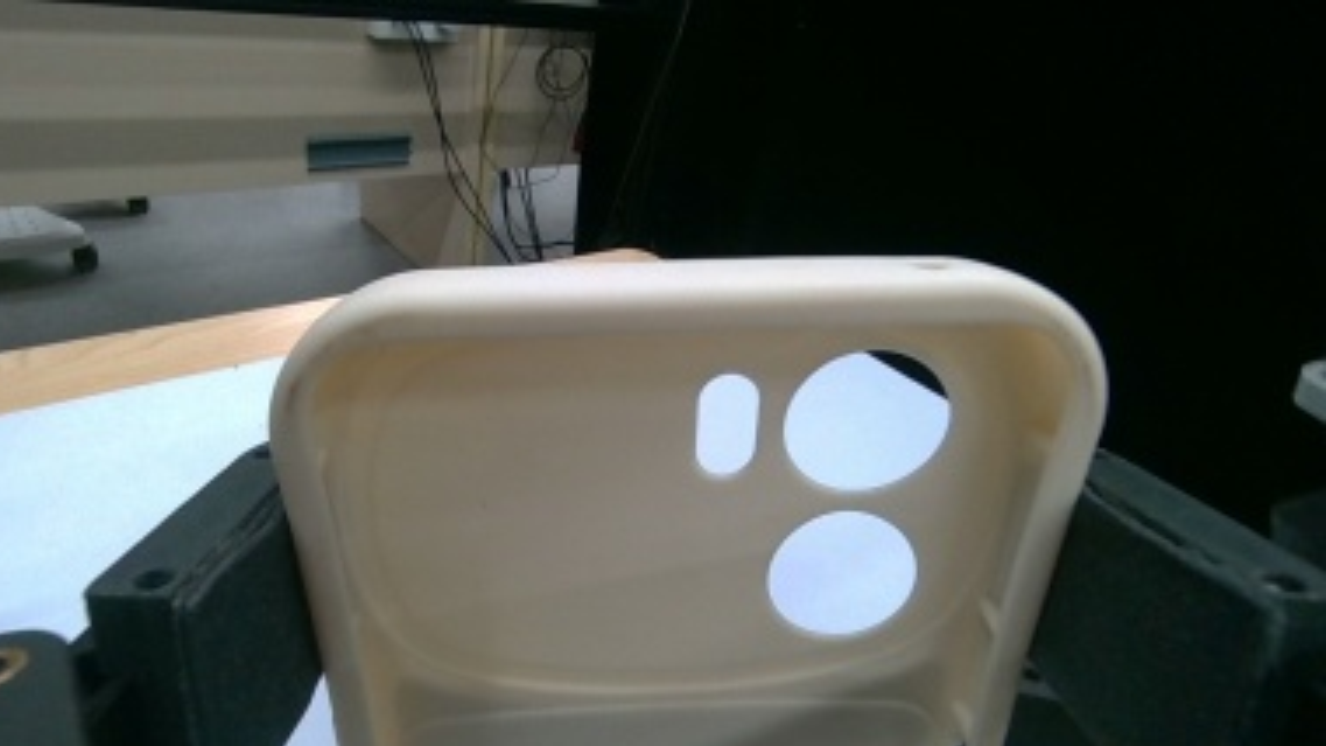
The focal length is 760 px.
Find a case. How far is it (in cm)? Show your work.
Position in the image: (680, 548)
Edge pixels: (299, 549), (1054, 549)
Span in the image = 1054 - 299 = 755 px
Actual span ≈ 7.9 cm
Distance = focal length × actual span / span in the image = 760 × 7.9 / 755 = 8.0 cm
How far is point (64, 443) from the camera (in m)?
0.352
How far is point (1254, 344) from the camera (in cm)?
94.0
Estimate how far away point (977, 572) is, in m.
0.085
